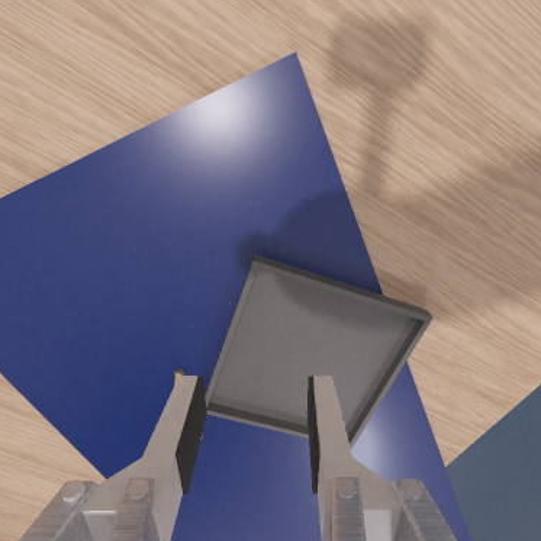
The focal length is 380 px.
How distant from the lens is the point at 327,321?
1.029 ft

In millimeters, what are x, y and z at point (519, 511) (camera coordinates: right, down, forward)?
(1046, 1010, 1515)

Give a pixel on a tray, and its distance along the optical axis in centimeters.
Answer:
[303,341], 32.3 centimeters

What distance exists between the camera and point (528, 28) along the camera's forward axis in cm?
23.1

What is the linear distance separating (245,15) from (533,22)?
0.574 feet

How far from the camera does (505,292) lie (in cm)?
30.7

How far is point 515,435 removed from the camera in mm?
1331

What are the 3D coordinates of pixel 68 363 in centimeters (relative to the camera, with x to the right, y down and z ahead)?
(-17.5, 8.2, 33.8)

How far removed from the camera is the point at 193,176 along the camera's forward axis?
0.882ft

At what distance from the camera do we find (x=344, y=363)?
0.33 meters

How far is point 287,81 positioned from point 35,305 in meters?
0.26

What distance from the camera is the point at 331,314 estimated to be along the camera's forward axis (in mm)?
311

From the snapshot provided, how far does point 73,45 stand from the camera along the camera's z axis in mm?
240

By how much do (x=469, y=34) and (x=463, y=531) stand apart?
1.703ft
